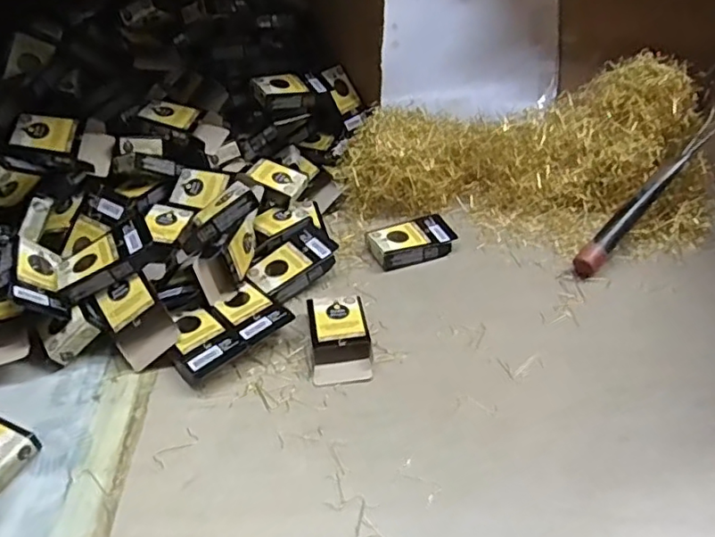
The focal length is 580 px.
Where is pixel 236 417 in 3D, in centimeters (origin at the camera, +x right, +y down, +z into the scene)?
(-10.4, 12.8, 49.6)

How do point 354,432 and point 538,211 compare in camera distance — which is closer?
point 354,432

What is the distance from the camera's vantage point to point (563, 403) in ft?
1.663

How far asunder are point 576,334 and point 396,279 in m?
0.197

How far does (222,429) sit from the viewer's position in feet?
1.592

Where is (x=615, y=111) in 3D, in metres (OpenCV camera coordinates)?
(0.332, -0.202, 0.743)

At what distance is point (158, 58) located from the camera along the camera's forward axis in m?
0.692

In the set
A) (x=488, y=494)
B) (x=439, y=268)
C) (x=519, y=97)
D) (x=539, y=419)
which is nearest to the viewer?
(x=488, y=494)

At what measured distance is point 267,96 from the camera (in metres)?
0.710

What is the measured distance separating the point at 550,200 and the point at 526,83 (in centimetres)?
33.8

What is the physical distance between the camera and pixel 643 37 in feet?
3.271

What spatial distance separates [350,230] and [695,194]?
17.66 inches

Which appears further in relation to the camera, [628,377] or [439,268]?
[439,268]

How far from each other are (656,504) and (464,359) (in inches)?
7.55

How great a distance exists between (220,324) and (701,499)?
1.402 feet

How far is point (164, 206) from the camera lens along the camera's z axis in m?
0.644

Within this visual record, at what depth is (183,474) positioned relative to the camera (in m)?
0.452

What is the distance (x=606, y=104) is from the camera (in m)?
0.750

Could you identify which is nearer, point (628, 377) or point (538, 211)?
point (628, 377)

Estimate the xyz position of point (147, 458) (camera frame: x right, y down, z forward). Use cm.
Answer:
(-16.9, 15.2, 46.3)

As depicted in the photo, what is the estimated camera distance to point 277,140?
0.808 m

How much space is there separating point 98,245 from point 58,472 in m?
0.219

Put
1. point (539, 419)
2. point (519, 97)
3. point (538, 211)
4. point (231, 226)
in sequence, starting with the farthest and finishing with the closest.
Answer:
point (519, 97) > point (538, 211) > point (231, 226) > point (539, 419)
